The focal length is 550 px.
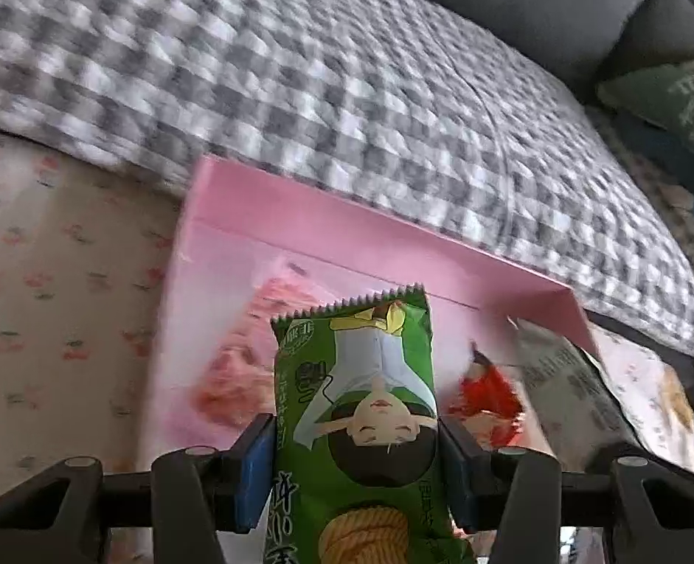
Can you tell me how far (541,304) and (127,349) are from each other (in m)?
0.258

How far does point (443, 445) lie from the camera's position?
12.6cm

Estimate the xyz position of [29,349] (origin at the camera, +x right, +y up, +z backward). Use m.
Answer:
(-0.133, -0.027, -0.202)

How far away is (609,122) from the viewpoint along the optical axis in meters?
0.785

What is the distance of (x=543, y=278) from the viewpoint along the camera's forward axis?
1.112ft

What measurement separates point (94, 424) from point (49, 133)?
154mm

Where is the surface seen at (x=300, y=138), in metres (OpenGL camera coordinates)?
(-0.027, 0.082, -0.306)

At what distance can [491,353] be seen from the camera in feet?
1.083

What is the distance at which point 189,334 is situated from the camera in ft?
0.791

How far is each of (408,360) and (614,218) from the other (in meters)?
0.360

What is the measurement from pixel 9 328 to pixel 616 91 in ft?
2.805

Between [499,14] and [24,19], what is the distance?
64.3cm

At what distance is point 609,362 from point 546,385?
0.257 m

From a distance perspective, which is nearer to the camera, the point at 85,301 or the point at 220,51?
the point at 85,301

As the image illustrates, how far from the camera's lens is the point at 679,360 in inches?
18.00

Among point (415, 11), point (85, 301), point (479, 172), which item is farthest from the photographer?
point (415, 11)

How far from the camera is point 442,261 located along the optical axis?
0.322 m

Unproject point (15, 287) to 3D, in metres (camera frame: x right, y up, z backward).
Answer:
(-0.149, -0.002, -0.215)

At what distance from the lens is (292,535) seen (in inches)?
4.83

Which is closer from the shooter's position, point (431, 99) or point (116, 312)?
point (116, 312)

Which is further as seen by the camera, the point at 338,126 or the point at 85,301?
the point at 338,126

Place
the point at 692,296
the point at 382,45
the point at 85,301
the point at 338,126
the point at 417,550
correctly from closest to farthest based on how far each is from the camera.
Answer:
the point at 417,550, the point at 85,301, the point at 338,126, the point at 382,45, the point at 692,296

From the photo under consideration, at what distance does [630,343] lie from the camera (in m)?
0.410
